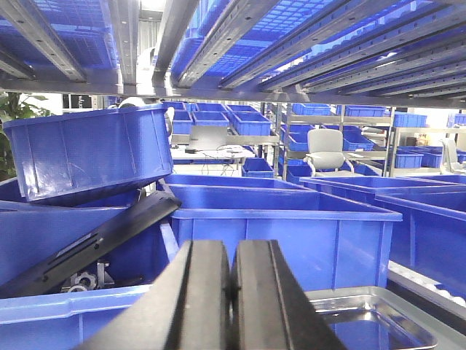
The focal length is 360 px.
Which way should the camera pan to push the shallow silver tray at <369, 317> out of the frame as quickly as possible: left or right?
A. right B. left
=> B
Should the camera pan right to bring the blue bin at <84, 157> to the centre of the shot?
A. yes B. no
=> B
If the camera were level and pointing due north, would the blue bin at <84, 157> be toward the west or east?
A. west B. east
=> A
